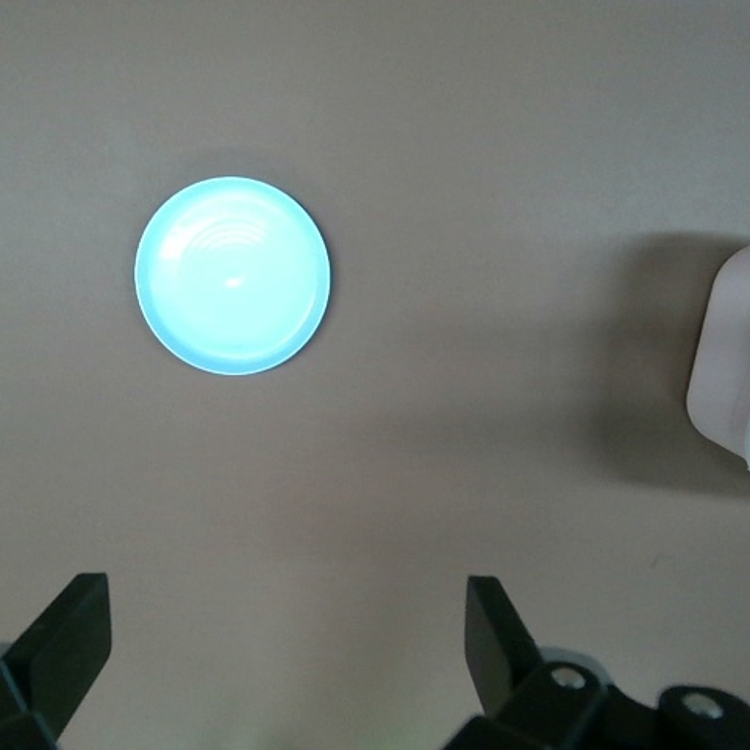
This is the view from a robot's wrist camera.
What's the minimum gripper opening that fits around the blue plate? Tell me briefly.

I'd put it at 18.5cm.

